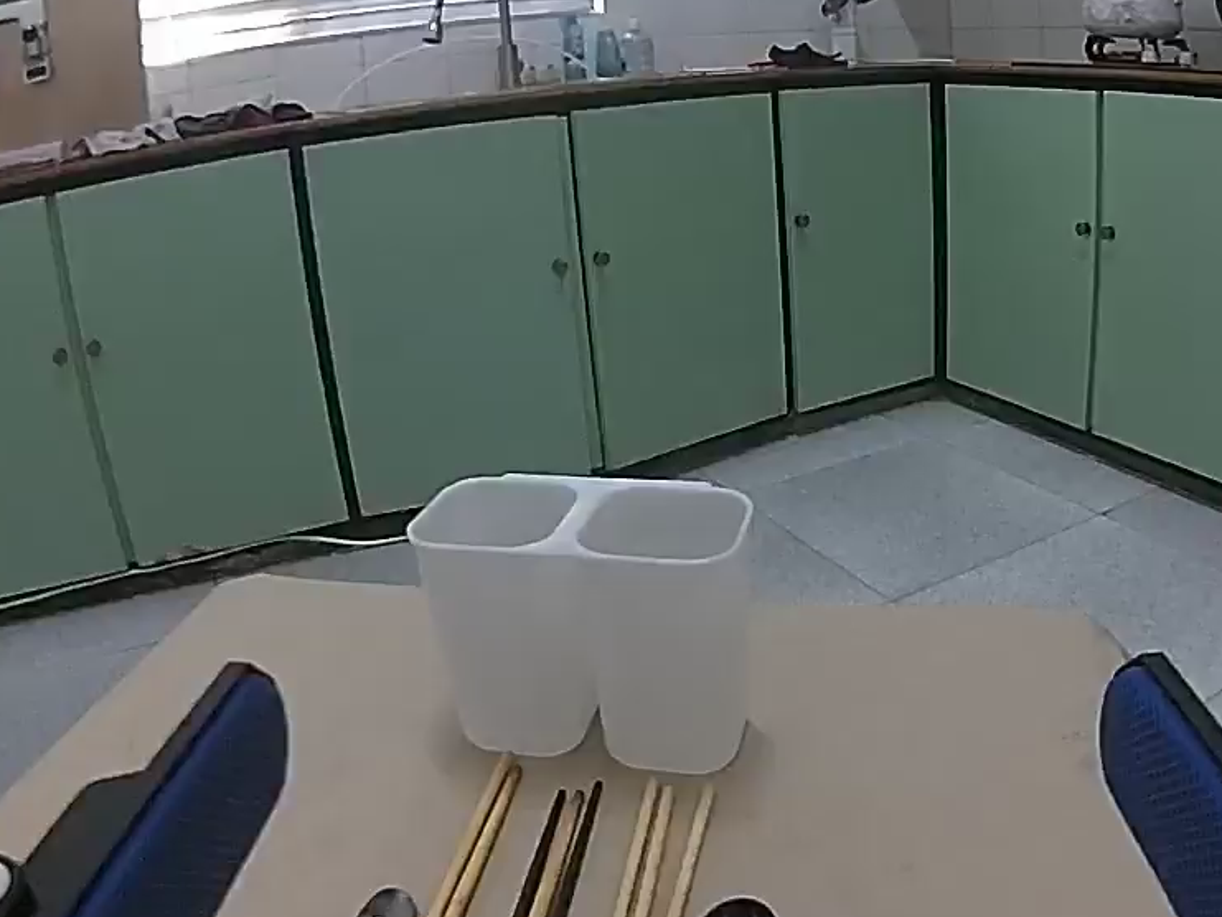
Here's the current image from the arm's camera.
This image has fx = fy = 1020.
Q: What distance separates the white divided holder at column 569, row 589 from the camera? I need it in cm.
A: About 43.0 cm
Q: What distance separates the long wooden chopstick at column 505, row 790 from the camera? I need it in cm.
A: About 44.3 cm
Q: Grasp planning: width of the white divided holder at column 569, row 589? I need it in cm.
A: About 14.3 cm
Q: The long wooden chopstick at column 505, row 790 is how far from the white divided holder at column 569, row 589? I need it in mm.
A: About 109 mm
